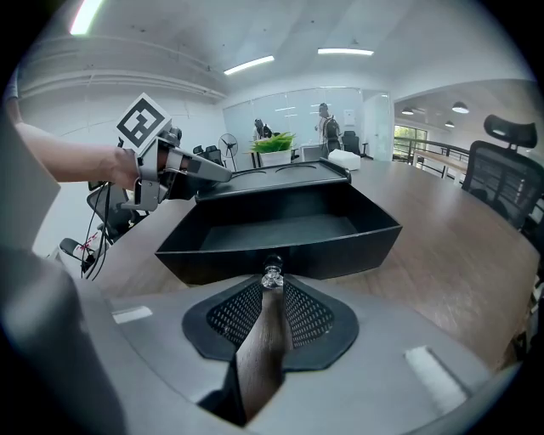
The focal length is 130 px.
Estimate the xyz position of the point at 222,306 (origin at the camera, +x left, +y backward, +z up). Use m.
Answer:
(0.030, -0.064, -0.055)

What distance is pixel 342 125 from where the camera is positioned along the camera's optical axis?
9.643 feet

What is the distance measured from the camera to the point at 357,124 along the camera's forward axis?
2.82 metres

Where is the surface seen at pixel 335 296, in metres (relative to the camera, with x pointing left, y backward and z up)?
(-0.038, -0.066, -0.051)

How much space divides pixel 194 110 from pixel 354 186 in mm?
4423

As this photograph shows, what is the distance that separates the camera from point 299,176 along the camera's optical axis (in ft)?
0.67

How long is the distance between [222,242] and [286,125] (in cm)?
408.2

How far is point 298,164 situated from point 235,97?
4.68 metres

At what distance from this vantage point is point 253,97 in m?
3.02

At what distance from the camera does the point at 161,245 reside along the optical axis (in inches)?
4.68

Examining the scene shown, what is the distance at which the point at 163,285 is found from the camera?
0.417 ft

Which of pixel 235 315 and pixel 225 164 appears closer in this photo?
pixel 235 315

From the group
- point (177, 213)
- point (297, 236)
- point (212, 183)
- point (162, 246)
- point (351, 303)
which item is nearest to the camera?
point (351, 303)

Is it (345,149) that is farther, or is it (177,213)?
(345,149)

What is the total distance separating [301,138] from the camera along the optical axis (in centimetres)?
340.0

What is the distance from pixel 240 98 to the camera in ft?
10.19

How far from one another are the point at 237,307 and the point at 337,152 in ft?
1.94

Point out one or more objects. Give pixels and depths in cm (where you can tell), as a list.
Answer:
- small clear knob (272, 274)
- drawer (280, 232): 18.8 cm
